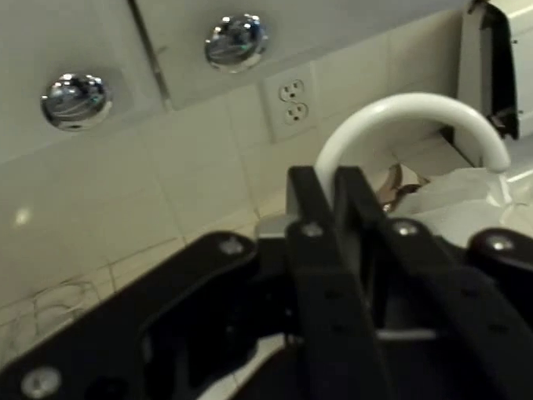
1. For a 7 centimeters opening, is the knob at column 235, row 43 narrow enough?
Yes
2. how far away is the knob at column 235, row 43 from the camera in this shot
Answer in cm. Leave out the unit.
26.5
